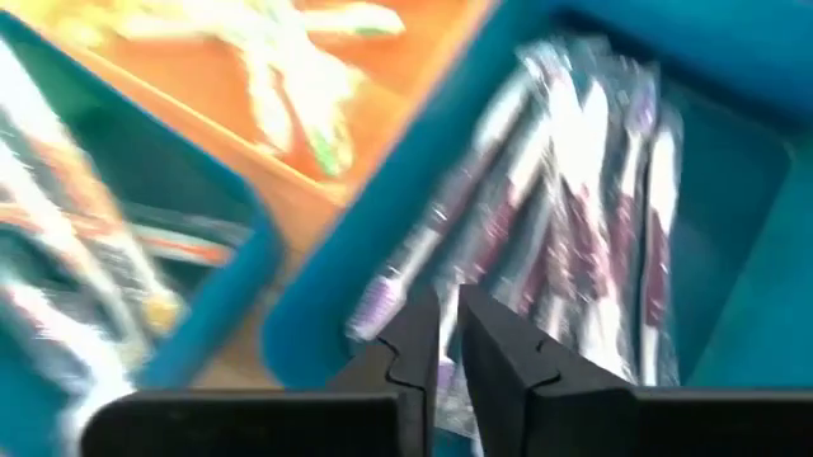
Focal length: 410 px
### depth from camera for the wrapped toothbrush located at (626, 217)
20.1 cm.

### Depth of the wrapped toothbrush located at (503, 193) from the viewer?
21.6 cm.

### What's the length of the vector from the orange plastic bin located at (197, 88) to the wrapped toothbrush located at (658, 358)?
29.3 cm.

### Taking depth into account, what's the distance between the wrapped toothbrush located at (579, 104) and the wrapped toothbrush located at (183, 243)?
21.7 cm.

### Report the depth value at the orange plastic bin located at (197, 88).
24.9 cm.

